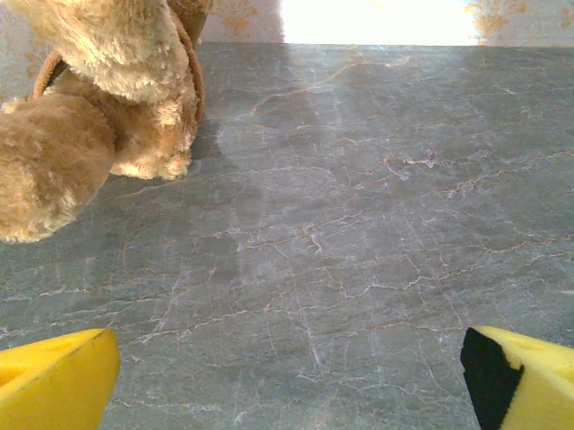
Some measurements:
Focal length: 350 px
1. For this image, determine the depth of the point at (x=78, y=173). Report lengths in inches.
Depth: 7 inches.
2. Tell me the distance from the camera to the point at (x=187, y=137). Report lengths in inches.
I'd say 10 inches.
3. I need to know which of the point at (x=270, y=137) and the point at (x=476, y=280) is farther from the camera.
The point at (x=270, y=137) is the farther one.
